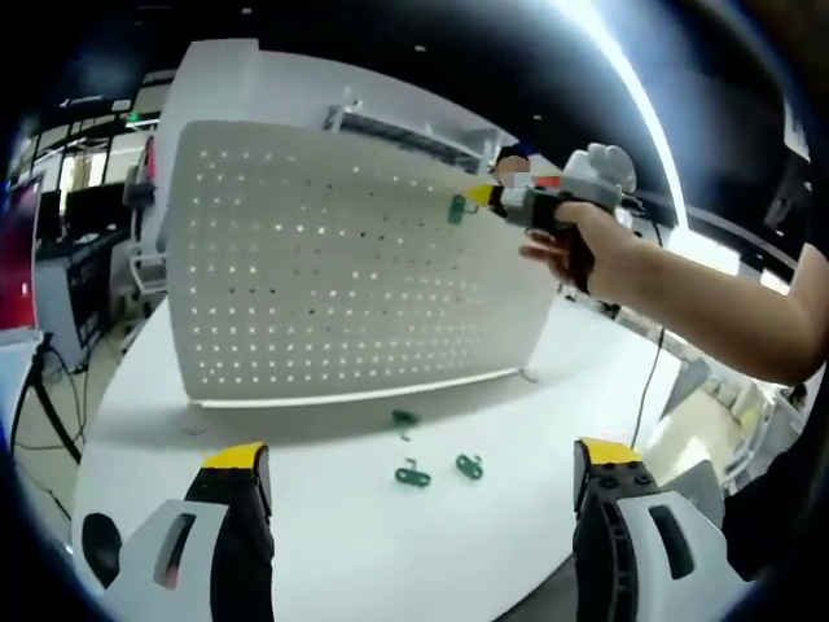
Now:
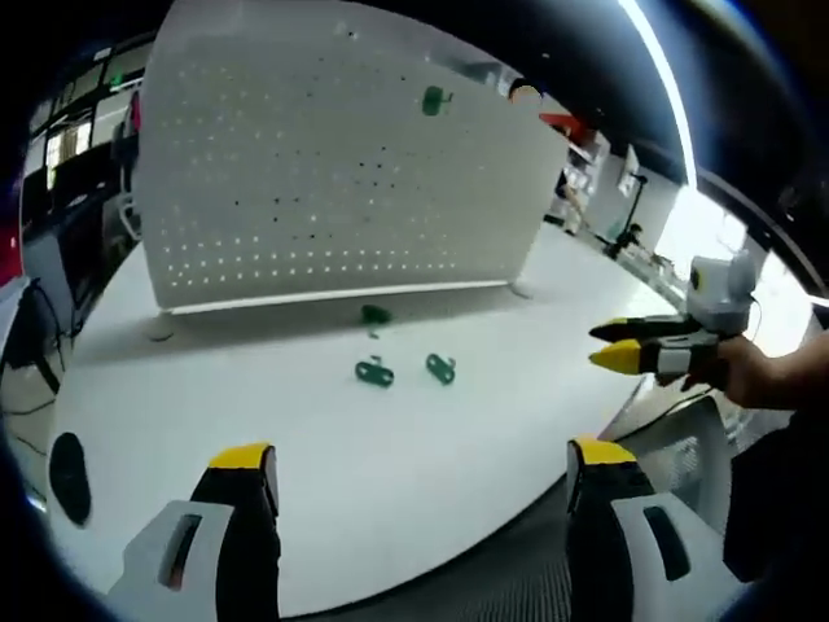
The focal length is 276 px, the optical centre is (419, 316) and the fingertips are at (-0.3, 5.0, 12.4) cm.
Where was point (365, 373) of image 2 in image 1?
[404, 477]
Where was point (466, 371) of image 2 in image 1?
[492, 465]
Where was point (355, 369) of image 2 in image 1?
[394, 475]
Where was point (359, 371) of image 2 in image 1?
[398, 476]
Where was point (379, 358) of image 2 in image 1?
[414, 461]
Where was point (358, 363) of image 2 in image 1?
[397, 469]
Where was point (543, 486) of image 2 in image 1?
[559, 561]
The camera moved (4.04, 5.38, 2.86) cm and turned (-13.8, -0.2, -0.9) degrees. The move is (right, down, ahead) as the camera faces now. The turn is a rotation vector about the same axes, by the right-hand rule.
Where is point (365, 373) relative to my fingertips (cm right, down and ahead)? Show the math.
Match in image 1: (404, 477)
Lens distortion: significant, but it mostly cancels in the depth
Corrected for the turn = (404, 477) rotated by (13.8, 0.2, 0.9) degrees = (405, 397)
Shift in x = 405 - 365 = 40 px
Pixels from centre = 405 - 419 = -14 px
Depth = (focal length × move right - pixels from centre × move ahead) / shift = (276 × 4.04 - (-14) × 2.86) / 40 = (1115.04 - (-40.04)) / 40 = 1155.08 / 40 = 28.9 cm
Right of the camera = (x - centre x) × depth / focal length = (365 - 419) × 28.9 / 276 = -5.7 cm
Down from the camera = (y - centre y) × depth / focal length = (373 - 316) × 28.9 / 276 = 6.0 cm
Offset = (right, down, depth) - fingertips = (-5.7, 6.0, 28.9) - (-0.3, 5.0, 12.4) = (-5.4, 1.0, 16.5) cm
If I closed now, would that point be between the fingertips? no
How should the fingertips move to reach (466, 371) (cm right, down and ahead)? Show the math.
Match in image 1: (492, 465)
Lens distortion: too large to triangulate
Depth by eye ≈ 35.5 cm
Right of the camera ≈ 6.3 cm
Down from the camera ≈ 7.1 cm
Offset = (right, down, depth) - fingertips = (6.3, 7.1, 35.5) - (-0.3, 5.0, 12.4) = (6.6, 2.1, 23.1) cm
If I closed now, would that point be between the fingertips? no
